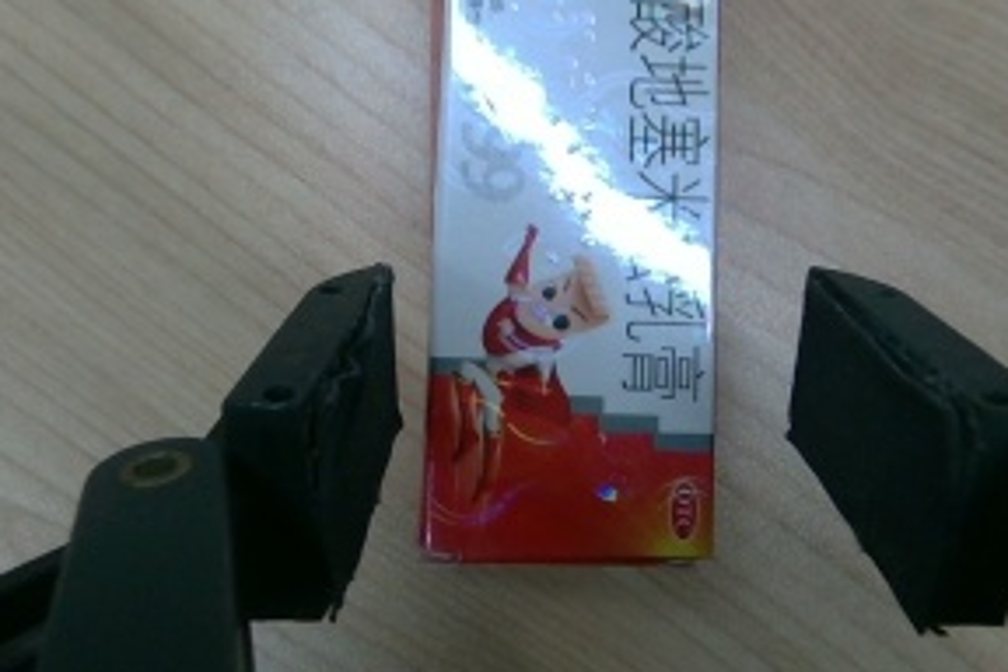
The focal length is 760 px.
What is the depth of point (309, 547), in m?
0.069
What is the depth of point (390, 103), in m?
0.131
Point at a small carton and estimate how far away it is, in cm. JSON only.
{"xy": [575, 141], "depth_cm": 11.0}
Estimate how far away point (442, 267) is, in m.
0.107
